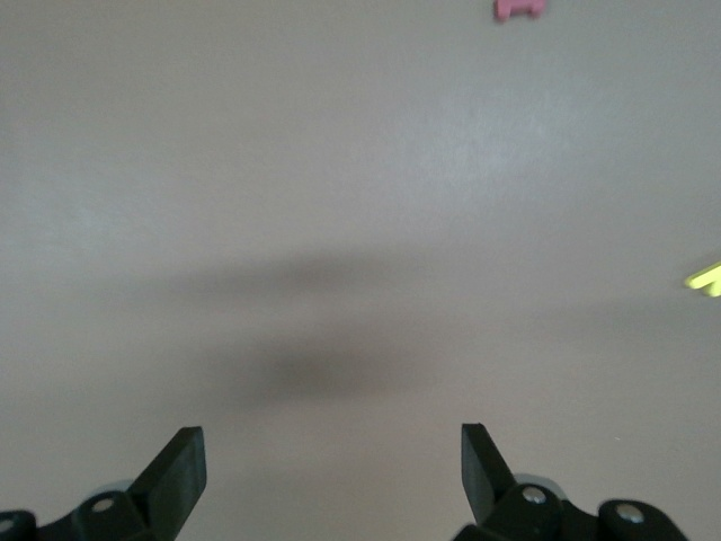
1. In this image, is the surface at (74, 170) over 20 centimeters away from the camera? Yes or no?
yes
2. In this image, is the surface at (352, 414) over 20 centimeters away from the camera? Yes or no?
yes
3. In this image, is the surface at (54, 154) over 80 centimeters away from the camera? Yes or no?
no
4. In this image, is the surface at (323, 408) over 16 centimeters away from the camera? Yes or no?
yes
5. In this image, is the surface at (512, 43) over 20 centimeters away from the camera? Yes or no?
yes
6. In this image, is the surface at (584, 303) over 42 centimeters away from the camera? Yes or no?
no
